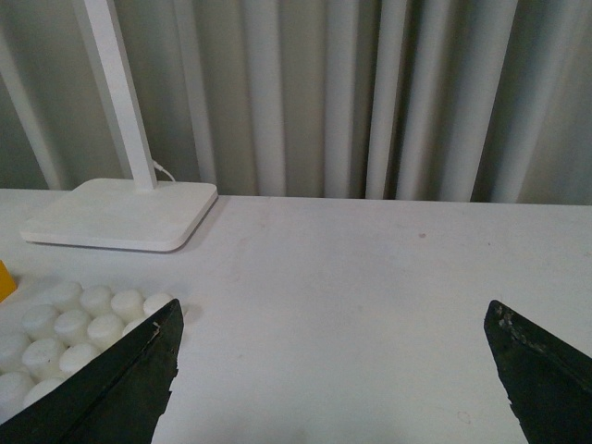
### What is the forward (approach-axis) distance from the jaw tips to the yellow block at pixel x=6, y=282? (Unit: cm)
20.6 centimeters

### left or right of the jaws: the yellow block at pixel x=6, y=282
left

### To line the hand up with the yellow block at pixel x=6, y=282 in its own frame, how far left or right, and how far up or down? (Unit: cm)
29.4 centimeters to the left, 15.8 centimeters down

